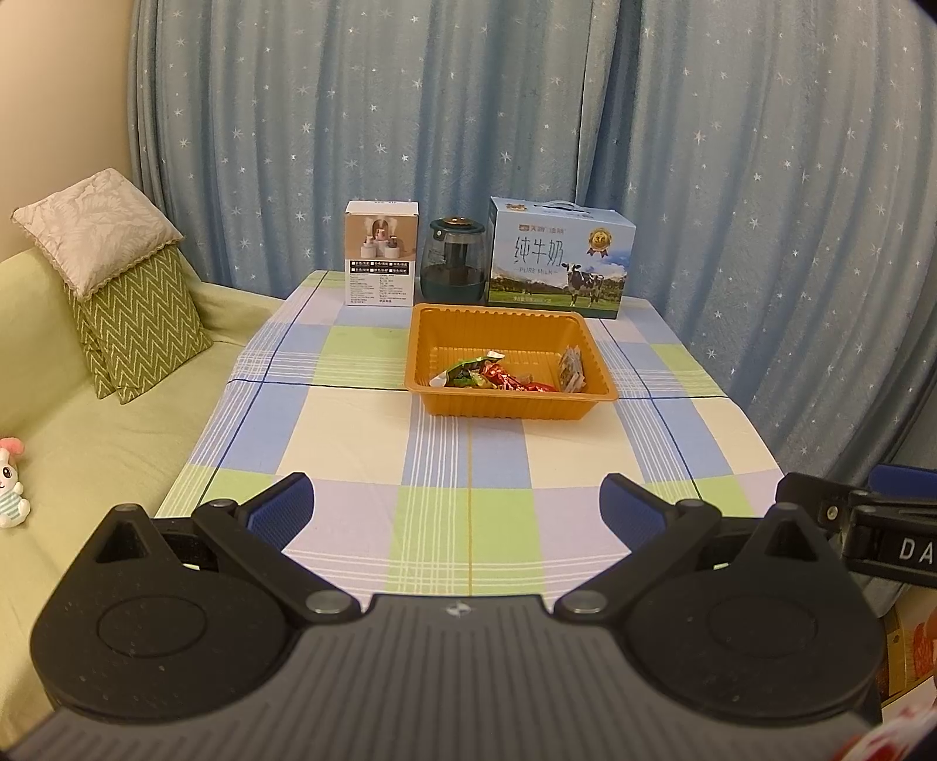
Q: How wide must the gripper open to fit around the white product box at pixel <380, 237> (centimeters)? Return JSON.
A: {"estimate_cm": 13.2}
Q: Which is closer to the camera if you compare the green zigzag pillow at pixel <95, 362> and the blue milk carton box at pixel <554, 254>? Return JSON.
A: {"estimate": "blue milk carton box"}
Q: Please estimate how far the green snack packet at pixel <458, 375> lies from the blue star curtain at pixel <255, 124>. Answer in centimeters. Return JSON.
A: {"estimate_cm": 108.1}
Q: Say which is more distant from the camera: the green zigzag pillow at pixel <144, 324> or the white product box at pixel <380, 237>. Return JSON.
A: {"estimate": "green zigzag pillow"}
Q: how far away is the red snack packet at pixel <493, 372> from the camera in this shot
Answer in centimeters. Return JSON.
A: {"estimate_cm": 62.9}
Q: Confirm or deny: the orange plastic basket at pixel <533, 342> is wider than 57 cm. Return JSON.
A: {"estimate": false}
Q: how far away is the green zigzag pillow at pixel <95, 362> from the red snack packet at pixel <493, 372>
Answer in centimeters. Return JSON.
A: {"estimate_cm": 115.7}
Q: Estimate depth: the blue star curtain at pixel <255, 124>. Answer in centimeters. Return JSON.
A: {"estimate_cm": 107.7}
